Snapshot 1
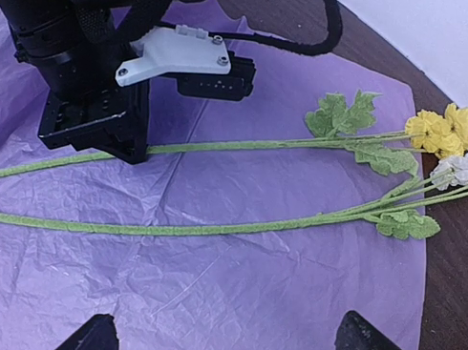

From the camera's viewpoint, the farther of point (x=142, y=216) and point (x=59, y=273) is point (x=142, y=216).
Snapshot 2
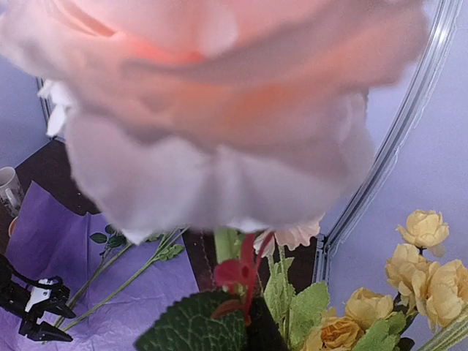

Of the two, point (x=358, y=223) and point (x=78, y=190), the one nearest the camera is point (x=358, y=223).
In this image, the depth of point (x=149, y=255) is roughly 578 millimetres.
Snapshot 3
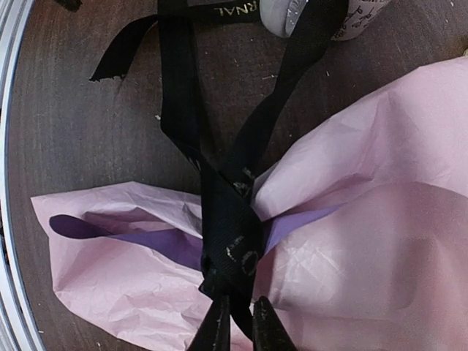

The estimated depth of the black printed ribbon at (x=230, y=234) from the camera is 89 millimetres.
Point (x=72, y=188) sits 159 millimetres from the camera.
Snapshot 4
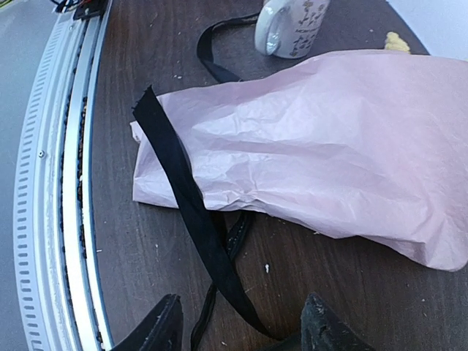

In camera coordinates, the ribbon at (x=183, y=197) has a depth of 231 millimetres.
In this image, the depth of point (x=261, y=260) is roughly 248 millimetres.
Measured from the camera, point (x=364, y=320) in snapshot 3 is 93 millimetres away.
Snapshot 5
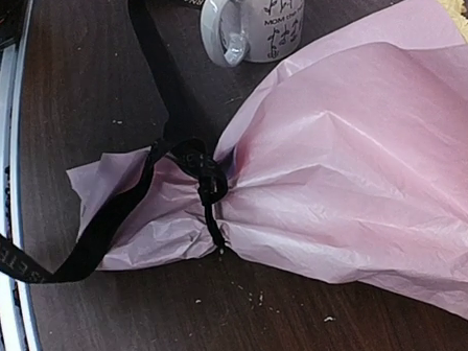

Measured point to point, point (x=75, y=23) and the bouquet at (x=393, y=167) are 437 millimetres apart.
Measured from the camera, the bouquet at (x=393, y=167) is 218 millimetres away.
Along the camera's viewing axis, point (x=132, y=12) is 420 millimetres out.
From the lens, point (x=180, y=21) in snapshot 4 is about 364 millimetres away.
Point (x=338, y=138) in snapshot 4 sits 195 millimetres from the camera.
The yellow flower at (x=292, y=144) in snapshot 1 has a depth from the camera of 319 millimetres.
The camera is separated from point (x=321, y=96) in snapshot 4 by 192 millimetres.
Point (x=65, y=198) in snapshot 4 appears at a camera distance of 249 millimetres.
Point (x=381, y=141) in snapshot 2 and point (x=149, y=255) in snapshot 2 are 631 millimetres apart.
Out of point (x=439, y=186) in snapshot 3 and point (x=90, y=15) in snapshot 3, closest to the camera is point (x=439, y=186) in snapshot 3.
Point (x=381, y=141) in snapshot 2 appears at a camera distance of 515 millimetres.
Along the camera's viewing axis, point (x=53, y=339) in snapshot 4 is 188 millimetres out.
